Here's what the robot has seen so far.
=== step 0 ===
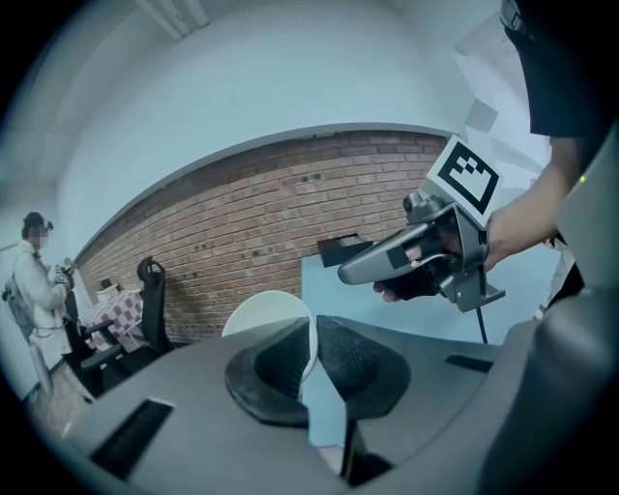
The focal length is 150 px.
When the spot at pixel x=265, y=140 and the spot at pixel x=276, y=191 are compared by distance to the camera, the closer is the spot at pixel x=265, y=140.
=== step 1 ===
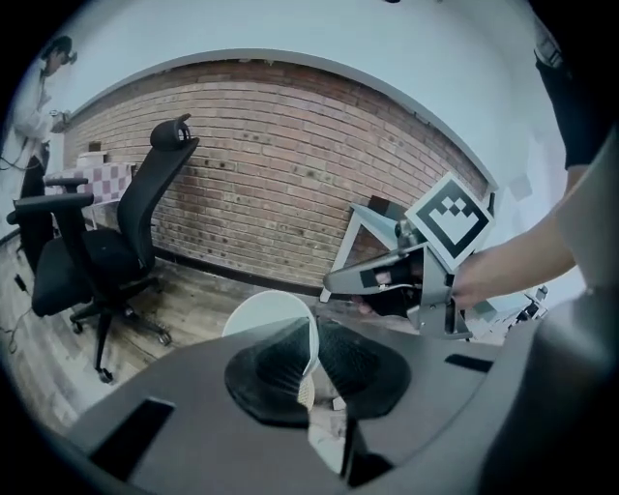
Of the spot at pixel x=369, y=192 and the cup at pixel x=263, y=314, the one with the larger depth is the spot at pixel x=369, y=192.
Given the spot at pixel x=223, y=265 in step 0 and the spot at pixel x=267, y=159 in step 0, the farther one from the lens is the spot at pixel x=223, y=265 in step 0.
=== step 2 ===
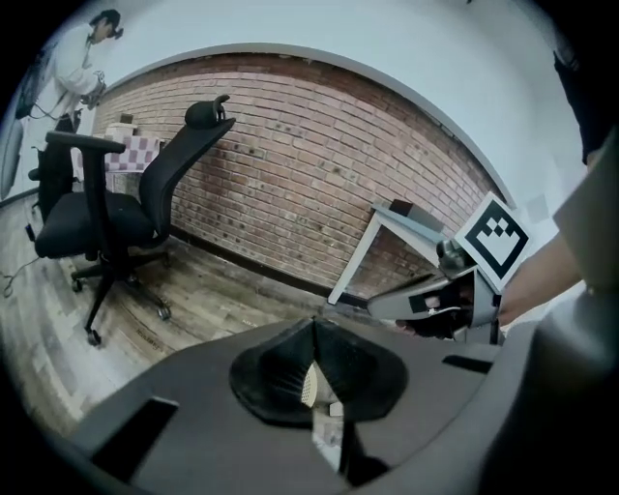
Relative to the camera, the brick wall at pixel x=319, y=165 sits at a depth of 0.748 m.
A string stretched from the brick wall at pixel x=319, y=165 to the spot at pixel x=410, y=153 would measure 0.551 m.
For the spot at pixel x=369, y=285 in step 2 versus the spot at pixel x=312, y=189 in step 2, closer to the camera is the spot at pixel x=312, y=189 in step 2.
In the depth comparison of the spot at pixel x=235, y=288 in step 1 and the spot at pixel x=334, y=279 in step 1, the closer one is the spot at pixel x=334, y=279 in step 1.
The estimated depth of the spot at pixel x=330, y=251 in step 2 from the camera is 0.945 m.
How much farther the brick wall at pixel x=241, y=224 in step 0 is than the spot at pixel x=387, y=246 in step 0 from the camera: 0.672 m.
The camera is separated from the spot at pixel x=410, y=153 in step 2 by 0.675 m.
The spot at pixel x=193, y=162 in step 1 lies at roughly 0.652 m from the camera.
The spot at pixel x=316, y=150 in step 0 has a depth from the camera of 0.724 m.
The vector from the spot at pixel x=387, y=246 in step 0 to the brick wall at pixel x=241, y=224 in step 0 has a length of 0.833 m.
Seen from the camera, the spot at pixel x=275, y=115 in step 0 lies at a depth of 0.548 m.
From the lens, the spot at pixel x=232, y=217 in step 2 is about 0.886 m away.
